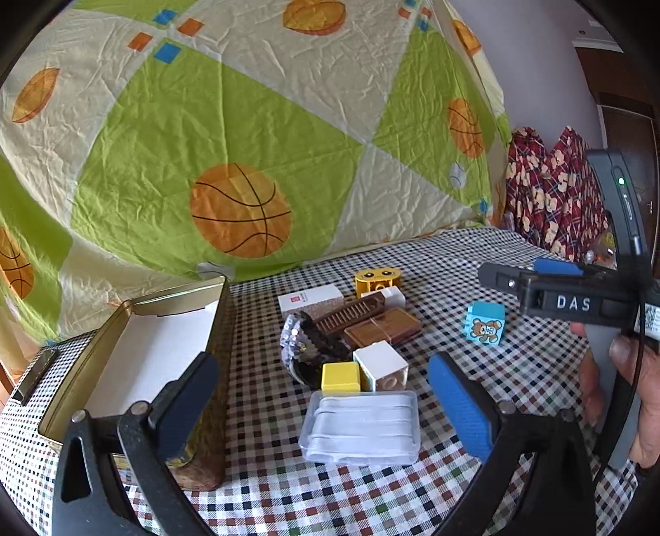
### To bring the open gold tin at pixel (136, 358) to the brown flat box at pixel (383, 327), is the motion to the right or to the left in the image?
right

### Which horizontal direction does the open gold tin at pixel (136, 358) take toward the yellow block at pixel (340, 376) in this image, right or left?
right

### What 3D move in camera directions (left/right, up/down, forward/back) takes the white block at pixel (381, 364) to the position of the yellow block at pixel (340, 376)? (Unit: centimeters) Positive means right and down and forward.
(-3.3, 0.8, -0.1)

